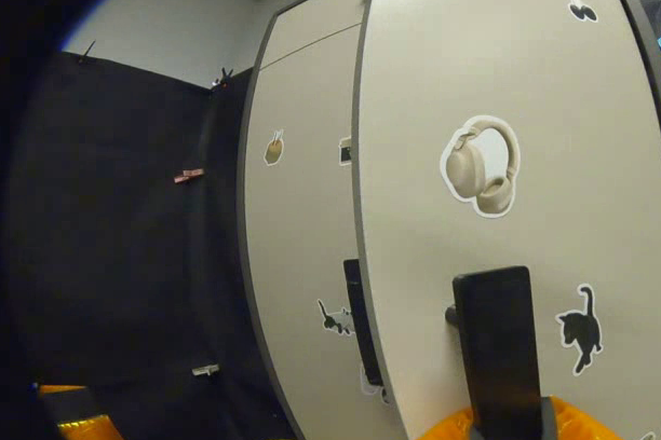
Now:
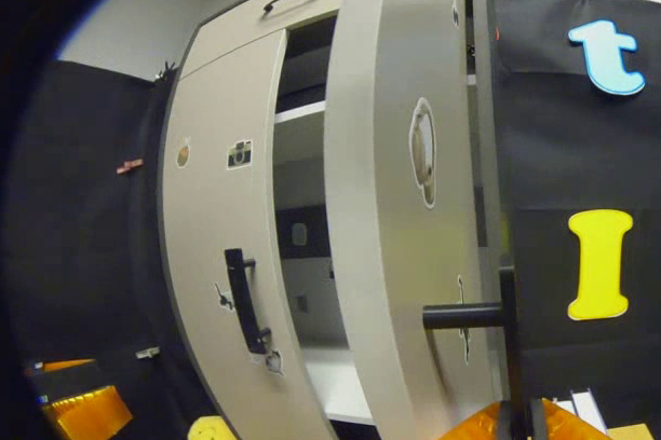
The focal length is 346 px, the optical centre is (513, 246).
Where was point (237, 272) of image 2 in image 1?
[356, 287]
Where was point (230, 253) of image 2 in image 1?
[349, 265]
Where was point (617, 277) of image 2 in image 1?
out of view
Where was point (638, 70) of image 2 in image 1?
out of view
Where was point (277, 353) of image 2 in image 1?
[398, 378]
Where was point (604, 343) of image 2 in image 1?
out of view
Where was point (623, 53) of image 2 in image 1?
out of view
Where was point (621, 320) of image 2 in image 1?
out of view
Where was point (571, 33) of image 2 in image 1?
[658, 41]
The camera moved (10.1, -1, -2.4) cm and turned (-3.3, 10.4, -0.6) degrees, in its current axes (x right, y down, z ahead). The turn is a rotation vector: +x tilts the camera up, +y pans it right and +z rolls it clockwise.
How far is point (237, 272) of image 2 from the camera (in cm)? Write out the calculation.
Same point in image 1: (356, 287)
Lens distortion: too large to triangulate
Estimated depth: about 25.9 cm
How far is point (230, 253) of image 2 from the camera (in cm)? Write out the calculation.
Same point in image 1: (349, 265)
Lens distortion: too large to triangulate
Estimated depth: about 25.4 cm
